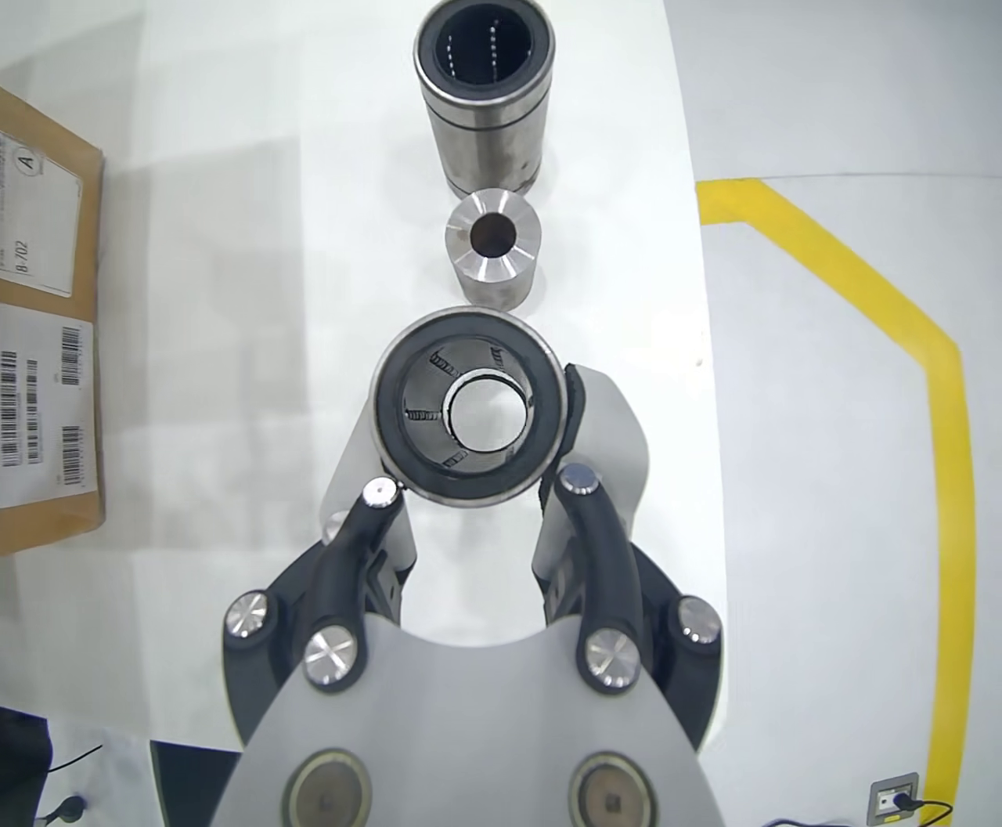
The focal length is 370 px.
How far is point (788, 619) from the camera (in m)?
0.709
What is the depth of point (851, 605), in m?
0.696
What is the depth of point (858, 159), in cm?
73.4
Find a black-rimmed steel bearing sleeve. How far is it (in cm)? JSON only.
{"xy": [391, 406], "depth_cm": 9.9}
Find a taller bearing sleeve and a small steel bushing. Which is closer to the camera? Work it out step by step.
Taller bearing sleeve: pixel (486, 102), depth ≈ 12.4 cm
Small steel bushing: pixel (492, 250), depth ≈ 14.8 cm
Compare the depths: 12.4 < 14.8
Closer: taller bearing sleeve
